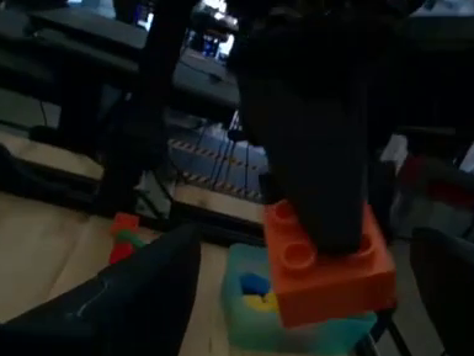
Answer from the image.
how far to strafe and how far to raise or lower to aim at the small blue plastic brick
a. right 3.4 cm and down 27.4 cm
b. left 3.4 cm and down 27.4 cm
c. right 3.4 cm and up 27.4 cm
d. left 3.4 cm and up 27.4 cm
b.
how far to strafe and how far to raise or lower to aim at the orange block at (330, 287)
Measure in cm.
Right 0.4 cm and down 0.7 cm
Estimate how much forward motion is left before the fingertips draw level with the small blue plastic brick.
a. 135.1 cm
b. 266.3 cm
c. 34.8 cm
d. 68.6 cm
c.
